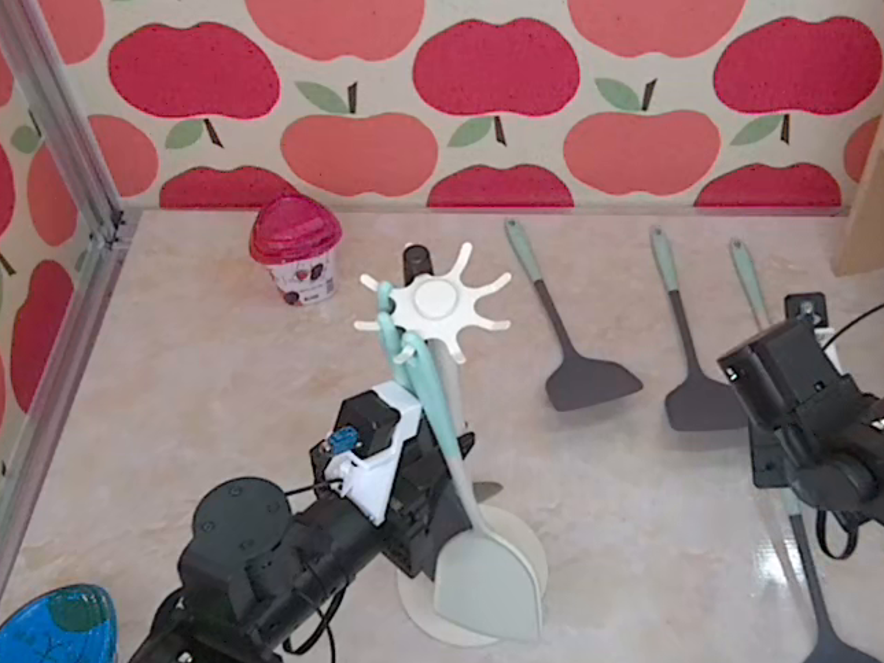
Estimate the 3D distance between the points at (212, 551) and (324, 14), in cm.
66.2
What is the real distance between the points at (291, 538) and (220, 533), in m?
0.04
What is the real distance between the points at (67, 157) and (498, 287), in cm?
77.8
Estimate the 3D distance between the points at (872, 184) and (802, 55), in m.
0.17
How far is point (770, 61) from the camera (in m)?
1.12
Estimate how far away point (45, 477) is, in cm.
101.0
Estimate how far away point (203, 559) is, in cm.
57.2
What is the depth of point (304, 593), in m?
0.65
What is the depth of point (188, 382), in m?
1.08
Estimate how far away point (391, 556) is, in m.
0.70
